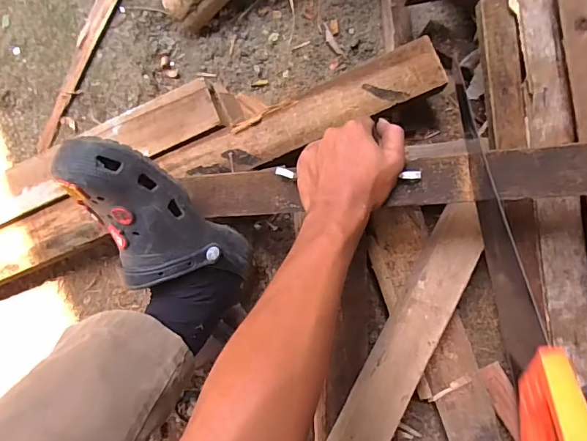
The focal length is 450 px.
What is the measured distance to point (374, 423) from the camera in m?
0.497

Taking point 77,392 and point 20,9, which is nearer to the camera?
point 77,392

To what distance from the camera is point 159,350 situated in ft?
1.359

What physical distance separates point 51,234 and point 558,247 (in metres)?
0.613

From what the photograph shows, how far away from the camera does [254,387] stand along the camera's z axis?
25.4cm

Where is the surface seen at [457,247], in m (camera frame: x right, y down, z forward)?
(0.191, 0.031, 0.520)

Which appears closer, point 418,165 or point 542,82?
point 418,165

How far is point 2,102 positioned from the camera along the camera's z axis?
63.8cm

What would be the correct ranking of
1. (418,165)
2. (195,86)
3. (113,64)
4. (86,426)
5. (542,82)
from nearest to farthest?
(86,426)
(418,165)
(542,82)
(195,86)
(113,64)

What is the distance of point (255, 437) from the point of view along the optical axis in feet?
0.771

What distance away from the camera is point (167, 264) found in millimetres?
440

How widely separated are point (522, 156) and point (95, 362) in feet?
1.369

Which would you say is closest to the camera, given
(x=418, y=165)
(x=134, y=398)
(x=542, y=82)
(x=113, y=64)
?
(x=134, y=398)

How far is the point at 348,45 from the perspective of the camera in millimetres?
609

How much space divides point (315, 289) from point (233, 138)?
272 mm

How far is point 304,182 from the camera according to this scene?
0.441m

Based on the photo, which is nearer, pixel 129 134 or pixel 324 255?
pixel 324 255

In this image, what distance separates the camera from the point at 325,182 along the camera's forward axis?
16.51 inches

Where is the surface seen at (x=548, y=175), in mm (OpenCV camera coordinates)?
(231, -41, 405)

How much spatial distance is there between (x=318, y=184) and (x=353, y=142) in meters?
0.051

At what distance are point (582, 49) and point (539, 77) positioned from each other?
44 millimetres

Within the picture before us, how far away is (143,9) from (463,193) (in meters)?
0.510

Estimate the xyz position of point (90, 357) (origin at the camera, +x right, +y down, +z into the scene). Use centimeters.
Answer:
(-17.1, 11.5, 37.7)
